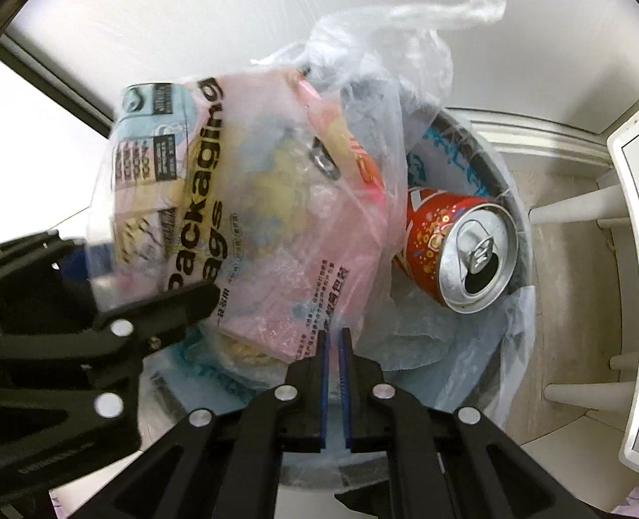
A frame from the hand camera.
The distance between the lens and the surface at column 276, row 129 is 4.6 inches.
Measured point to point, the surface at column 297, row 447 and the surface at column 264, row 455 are 0.8 inches apart.
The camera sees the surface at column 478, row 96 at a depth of 12.3 inches.
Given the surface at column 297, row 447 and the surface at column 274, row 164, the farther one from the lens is the surface at column 274, row 164.
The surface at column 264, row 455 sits 2.0 inches from the camera.
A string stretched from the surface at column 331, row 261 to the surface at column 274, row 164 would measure 2.1 inches.
